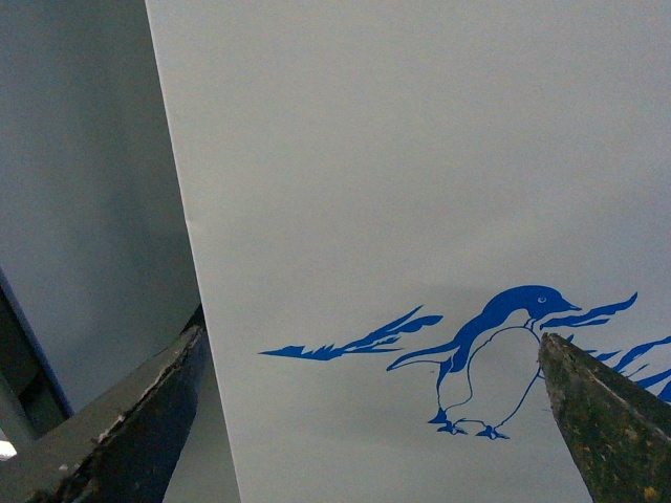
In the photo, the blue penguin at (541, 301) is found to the right of the gripper.
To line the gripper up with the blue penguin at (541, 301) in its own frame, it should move 10.2 centimetres right and 6.3 centimetres down.
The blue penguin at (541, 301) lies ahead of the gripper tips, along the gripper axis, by 10.4 centimetres.
